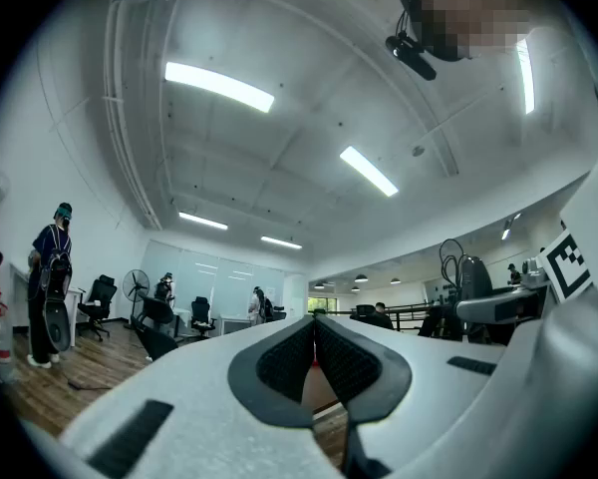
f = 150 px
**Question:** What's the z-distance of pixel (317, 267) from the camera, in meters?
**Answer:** 5.213

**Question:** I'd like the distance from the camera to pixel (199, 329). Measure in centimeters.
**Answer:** 296.7

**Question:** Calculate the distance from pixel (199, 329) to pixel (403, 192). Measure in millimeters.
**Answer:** 5853

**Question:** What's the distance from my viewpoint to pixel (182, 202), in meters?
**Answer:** 3.710

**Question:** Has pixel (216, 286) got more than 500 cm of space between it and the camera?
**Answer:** no

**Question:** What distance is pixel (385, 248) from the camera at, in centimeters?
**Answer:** 317.2

